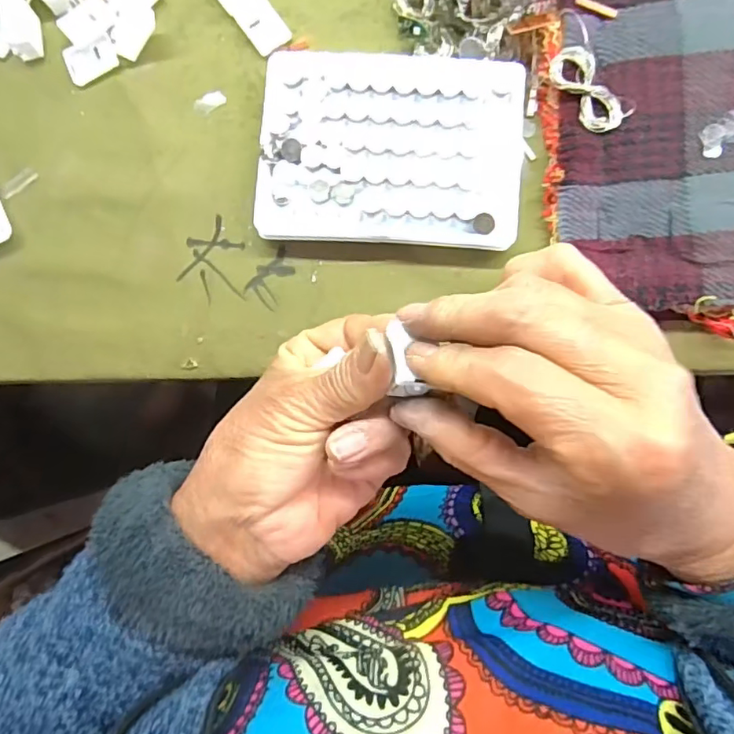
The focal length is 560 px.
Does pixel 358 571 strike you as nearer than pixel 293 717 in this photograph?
No

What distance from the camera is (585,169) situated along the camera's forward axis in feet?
0.91

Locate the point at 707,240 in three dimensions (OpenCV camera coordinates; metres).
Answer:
(0.165, -0.062, 0.268)

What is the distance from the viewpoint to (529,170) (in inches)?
11.46

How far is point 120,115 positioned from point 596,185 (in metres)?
0.25

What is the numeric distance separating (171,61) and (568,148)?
218 mm

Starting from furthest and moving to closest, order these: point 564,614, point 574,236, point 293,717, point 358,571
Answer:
point 358,571 → point 574,236 → point 564,614 → point 293,717

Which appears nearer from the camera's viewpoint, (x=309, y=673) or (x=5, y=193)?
(x=309, y=673)

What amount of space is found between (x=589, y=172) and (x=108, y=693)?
1.046ft

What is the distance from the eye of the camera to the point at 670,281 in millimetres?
264

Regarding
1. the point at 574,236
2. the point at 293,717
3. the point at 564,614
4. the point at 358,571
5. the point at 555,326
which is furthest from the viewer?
the point at 358,571

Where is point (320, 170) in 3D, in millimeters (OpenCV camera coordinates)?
(-24, -100, 281)

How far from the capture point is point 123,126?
0.983ft

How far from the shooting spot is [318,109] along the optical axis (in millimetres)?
278

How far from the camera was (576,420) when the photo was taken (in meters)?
0.15

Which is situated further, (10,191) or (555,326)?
(10,191)

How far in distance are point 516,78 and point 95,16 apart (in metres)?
0.23

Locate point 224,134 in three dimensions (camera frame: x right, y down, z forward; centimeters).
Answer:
(-7.7, -12.7, 29.9)

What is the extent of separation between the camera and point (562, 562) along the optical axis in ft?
1.14

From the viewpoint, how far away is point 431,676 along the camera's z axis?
8.79 inches

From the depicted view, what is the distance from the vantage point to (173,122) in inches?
11.79

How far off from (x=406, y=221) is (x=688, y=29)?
0.17 metres

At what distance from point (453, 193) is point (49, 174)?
21.9 centimetres
